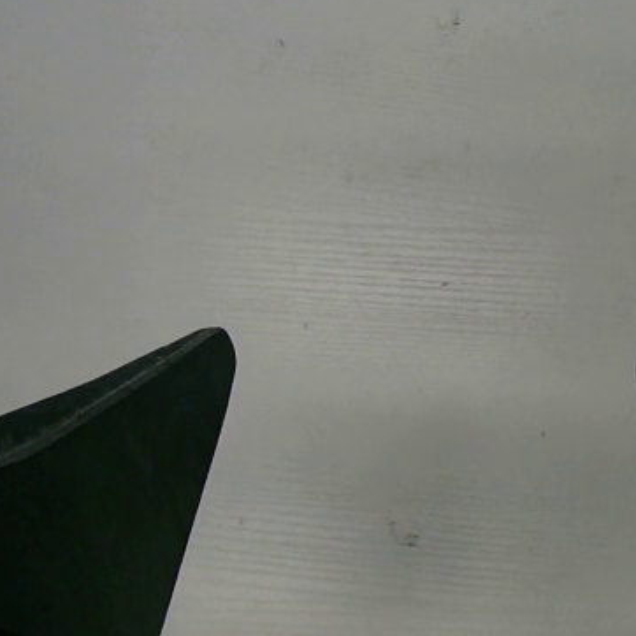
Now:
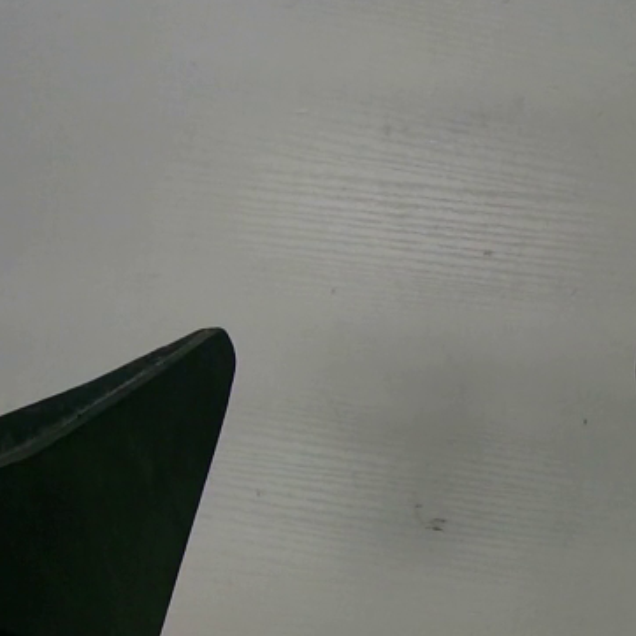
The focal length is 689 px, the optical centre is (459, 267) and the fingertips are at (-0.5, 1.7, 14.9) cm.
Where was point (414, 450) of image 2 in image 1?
[388, 471]
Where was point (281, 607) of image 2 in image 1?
[265, 631]
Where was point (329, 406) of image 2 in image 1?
[305, 434]
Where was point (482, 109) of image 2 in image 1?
[433, 156]
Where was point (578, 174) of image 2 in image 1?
[523, 209]
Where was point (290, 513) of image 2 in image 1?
[272, 538]
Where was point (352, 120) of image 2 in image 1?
[316, 170]
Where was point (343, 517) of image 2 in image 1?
[323, 540]
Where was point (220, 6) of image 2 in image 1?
[192, 75]
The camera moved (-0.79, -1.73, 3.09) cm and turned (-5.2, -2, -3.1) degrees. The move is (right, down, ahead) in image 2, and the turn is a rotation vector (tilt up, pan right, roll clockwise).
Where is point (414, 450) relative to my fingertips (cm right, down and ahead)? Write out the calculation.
Match in image 1: (388, 471)
Lens distortion: small
Corrected for the turn = (388, 471) rotated by (5.2, 2, 3.1) degrees = (405, 401)
Disparity in y = 401 - 450 = -49 px
Pixels from centre = 401 - 267 = 134 px
Depth = (focal length * move down - pixels from centre * move ahead) / disparity = (689 * (-1.73) - 134 * 3.09) / (-49) = (-1191.97 - 414.06) / (-49) = -1606.03 / (-49) = 32.8 cm
Right of the camera = (x - centre x) * depth / focal length = (414 - 459) * 32.8 / 689 = -2.1 cm
Down from the camera = (y - centre y) * depth / focal length = (450 - 267) * 32.8 / 689 = 8.7 cm
Offset = (right, down, depth) - fingertips = (-2.1, 8.7, 32.8) - (-0.5, 1.7, 14.9) = (-1.6, 7.0, 17.9) cm
If I closed now, would that point be between the fingertips? no
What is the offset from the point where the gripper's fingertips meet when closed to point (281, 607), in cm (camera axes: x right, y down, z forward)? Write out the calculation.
Match in image 1: (265, 631)
Lens distortion: small
Corrected for the turn = (265, 631) rotated by (5.2, 2, 3.1) degrees = (281, 542)
Disparity in y = 542 - 607 = -65 px
Pixels from centre = 542 - 267 = 275 px
Depth = (focal length * move down - pixels from centre * move ahead) / disparity = (689 * (-1.73) - 275 * 3.09) / (-65) = (-1191.97 - 849.75) / (-65) = -2041.72 / (-65) = 31.4 cm
Right of the camera = (x - centre x) * depth / focal length = (281 - 459) * 31.4 / 689 = -8.1 cm
Down from the camera = (y - centre y) * depth / focal length = (607 - 267) * 31.4 / 689 = 15.5 cm
Offset = (right, down, depth) - fingertips = (-8.1, 15.5, 31.4) - (-0.5, 1.7, 14.9) = (-7.6, 13.8, 16.5) cm
If I closed now, would that point be between the fingertips? no
